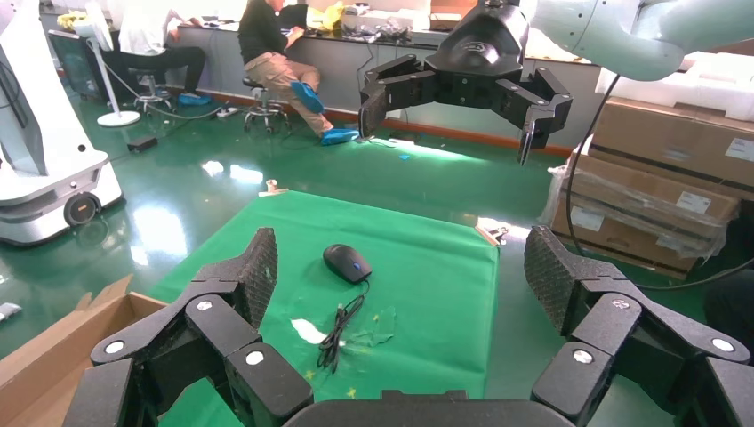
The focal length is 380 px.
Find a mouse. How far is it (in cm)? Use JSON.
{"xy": [347, 262], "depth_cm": 65.6}
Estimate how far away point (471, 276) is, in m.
0.65
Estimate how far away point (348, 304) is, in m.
0.60
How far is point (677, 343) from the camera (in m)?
0.09
